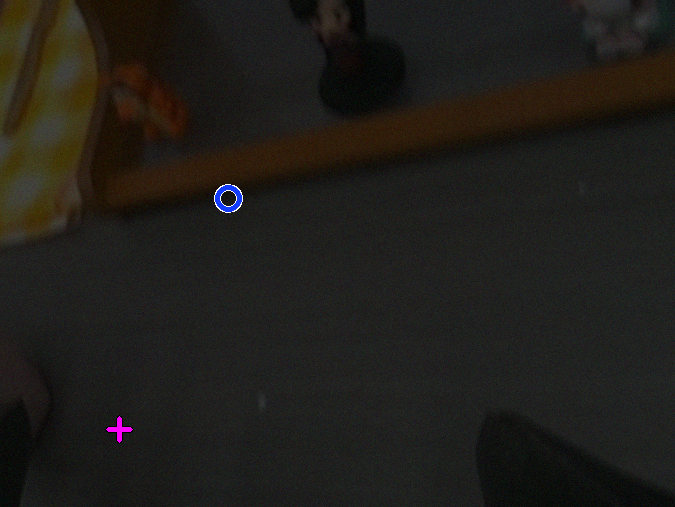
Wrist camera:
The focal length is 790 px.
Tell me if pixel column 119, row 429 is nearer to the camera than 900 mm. Yes.
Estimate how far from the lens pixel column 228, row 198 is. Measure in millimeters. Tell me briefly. 440 mm, roughly.
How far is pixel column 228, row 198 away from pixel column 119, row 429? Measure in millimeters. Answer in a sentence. The distance is about 140 mm.
